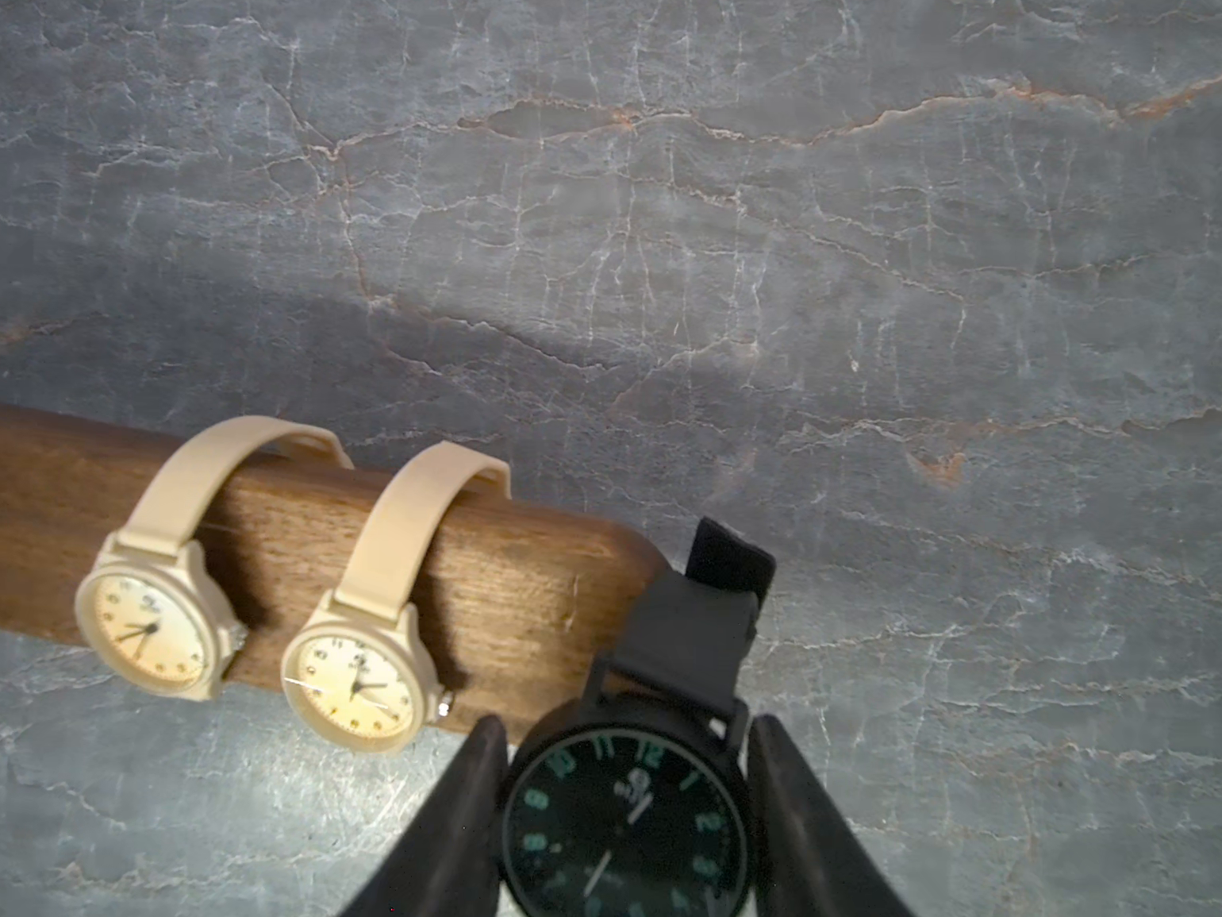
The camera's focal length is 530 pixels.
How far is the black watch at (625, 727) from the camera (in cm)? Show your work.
Actual size ~ 3.0 cm
Endpoints: (538, 721), (743, 736)
Size in the image = sqrt((743 - 538)**2 + (736 - 721)**2) = 206 px
Depth = focal length * actual size / size in the image = 530 * 3.0 / 206 = 7.7 cm
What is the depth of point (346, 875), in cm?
19.0
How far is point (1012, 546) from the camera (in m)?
0.19
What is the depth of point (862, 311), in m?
0.21
